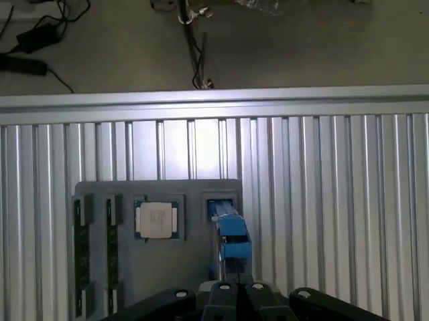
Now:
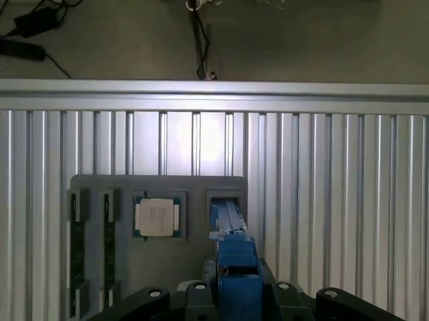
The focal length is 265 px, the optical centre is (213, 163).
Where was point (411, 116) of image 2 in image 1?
[395, 115]
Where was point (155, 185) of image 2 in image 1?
[154, 189]
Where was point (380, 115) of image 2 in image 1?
[365, 115]
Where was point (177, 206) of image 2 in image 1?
[175, 209]
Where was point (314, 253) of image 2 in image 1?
[308, 250]
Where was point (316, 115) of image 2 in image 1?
[304, 118]
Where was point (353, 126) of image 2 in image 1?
[340, 127]
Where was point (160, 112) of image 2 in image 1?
[157, 120]
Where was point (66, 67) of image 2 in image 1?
[67, 81]
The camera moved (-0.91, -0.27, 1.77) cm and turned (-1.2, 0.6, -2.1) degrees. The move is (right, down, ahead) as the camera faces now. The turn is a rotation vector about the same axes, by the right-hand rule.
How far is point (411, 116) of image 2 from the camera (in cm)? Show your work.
Same point in image 1: (395, 115)
Lens distortion: small
Corrected for the turn = (395, 115) rotated by (1.2, -0.6, 2.1) degrees = (393, 116)
Shift in x = 393 - 411 = -18 px
Pixels from centre = 393 - 213 = 180 px
Depth = (focal length * move right - pixels from centre * move ahead) / shift = (265 * (-0.91) - 180 * 1.77) / (-18) = (-241.15 - 318.6) / (-18) = -559.75 / (-18) = 31.1 cm
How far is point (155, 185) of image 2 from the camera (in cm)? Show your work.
Same point in image 1: (154, 189)
Lens distortion: small
Corrected for the turn = (154, 189) rotated by (1.2, -0.6, 2.1) degrees = (150, 181)
Shift in x = 150 - 155 = -5 px, too small to triangulate
Depth by eye: about 30.3 cm
